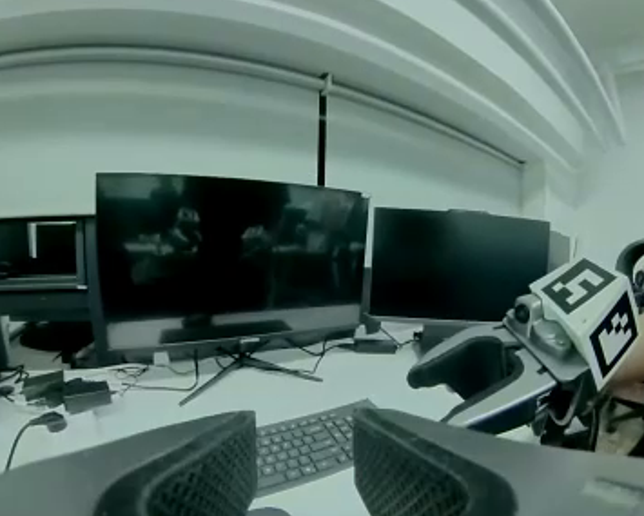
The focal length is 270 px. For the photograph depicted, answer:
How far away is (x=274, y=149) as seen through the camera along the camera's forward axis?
103.2cm

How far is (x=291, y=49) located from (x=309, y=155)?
415 millimetres

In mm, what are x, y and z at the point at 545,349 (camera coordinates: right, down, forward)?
(183, 72, 183)

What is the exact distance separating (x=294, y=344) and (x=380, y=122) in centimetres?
107.9

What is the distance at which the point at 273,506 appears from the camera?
0.908 ft

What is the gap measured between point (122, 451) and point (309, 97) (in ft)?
4.138

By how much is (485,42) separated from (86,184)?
195.4cm

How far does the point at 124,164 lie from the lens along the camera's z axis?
0.789m

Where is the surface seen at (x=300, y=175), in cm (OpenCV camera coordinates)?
(-8.7, -33.7, 109.1)

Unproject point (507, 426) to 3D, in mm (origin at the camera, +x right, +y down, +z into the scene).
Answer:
(141, 124, 164)

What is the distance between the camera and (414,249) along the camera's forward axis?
747 millimetres

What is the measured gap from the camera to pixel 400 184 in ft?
4.350

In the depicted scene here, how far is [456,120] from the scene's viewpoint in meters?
1.386

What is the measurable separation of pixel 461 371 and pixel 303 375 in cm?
47.5

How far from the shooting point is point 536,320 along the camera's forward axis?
0.668 ft

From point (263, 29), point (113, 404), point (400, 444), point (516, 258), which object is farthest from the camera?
point (263, 29)

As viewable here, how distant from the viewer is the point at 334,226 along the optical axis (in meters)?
0.675

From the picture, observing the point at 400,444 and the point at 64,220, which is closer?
the point at 400,444

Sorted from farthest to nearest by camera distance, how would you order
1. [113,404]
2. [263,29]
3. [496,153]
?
[496,153]
[263,29]
[113,404]

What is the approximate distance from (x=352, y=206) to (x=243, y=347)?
468 millimetres

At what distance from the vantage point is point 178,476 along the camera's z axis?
60mm

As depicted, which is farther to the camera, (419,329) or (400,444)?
(419,329)

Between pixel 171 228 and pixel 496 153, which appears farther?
pixel 496 153
